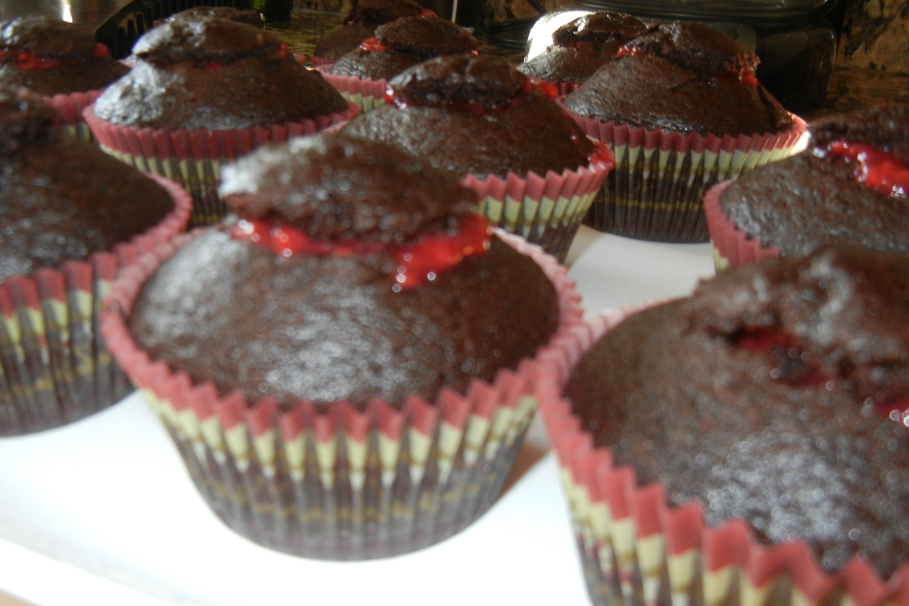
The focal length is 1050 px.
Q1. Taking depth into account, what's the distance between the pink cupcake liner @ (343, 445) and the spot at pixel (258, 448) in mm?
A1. 13 millimetres.

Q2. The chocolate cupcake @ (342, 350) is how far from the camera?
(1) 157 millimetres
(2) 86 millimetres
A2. (1) 157 millimetres

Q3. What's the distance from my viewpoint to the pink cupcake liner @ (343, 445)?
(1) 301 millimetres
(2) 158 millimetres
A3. (2) 158 millimetres

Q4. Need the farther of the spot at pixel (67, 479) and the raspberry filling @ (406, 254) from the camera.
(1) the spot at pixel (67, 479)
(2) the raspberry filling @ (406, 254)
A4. (1) the spot at pixel (67, 479)

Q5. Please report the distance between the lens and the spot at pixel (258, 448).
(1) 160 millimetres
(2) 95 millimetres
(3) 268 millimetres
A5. (1) 160 millimetres

